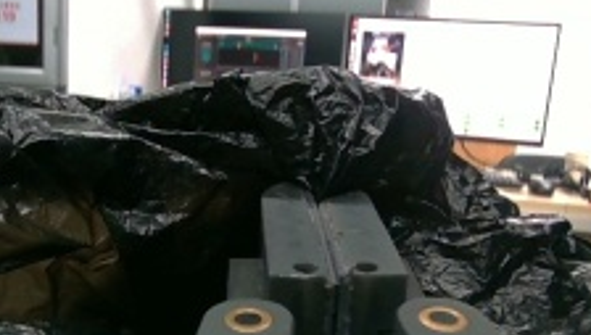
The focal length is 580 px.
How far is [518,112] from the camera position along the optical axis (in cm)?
168.9

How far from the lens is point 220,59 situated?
72.65 inches

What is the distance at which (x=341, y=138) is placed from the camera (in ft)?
0.422

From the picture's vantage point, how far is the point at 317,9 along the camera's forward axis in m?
2.176

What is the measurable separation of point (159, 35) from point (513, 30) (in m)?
1.088

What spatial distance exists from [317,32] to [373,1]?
450 mm

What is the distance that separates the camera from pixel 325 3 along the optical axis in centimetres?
216.8

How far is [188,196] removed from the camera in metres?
0.112

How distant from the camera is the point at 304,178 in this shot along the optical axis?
121 millimetres

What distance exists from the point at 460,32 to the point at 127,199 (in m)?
1.711

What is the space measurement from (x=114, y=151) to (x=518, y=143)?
1.734 meters

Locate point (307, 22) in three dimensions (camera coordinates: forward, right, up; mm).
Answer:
(1792, 34, 446)

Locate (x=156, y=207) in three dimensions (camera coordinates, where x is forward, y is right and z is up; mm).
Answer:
(111, -27, -8)

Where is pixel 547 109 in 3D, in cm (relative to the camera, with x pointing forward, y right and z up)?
(167.2, 70.9, 16.3)

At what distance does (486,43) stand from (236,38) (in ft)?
2.461

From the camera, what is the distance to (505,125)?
1702mm

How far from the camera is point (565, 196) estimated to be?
4.829 ft
